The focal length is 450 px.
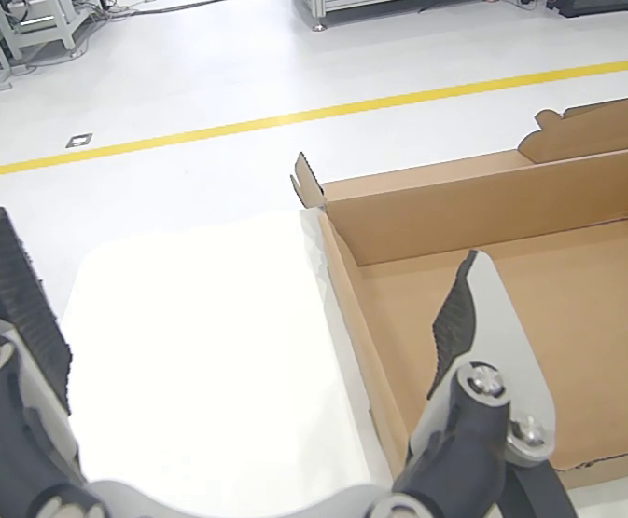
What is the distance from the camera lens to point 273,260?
0.426m

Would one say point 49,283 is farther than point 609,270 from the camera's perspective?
Yes

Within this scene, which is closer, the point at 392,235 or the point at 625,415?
the point at 625,415

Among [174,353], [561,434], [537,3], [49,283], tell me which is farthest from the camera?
[537,3]

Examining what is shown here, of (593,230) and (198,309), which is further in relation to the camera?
(593,230)

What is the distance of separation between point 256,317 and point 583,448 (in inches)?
9.28

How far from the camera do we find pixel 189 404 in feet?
1.072

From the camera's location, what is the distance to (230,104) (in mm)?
2227

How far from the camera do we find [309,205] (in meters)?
0.419

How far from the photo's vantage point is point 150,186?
1766 mm

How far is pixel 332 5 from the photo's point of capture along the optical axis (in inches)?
111.83

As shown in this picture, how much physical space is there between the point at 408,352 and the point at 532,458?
0.890 feet

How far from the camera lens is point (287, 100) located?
7.274 feet

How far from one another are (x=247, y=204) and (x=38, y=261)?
803 mm

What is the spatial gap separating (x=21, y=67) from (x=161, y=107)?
5.510ft

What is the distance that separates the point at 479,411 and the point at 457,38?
113.24 inches

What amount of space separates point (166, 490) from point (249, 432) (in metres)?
0.065

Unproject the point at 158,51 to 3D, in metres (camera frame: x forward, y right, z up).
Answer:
(2.899, -1.070, 1.451)

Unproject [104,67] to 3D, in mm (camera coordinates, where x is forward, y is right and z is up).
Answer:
(2809, -1432, 1326)

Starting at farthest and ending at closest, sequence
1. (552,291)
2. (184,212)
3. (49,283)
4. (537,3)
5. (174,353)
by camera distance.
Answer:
(537,3)
(184,212)
(49,283)
(552,291)
(174,353)

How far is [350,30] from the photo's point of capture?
2799mm

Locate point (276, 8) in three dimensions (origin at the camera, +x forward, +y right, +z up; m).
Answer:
(3.262, -0.266, 1.897)

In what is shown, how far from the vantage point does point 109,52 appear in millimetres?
3012
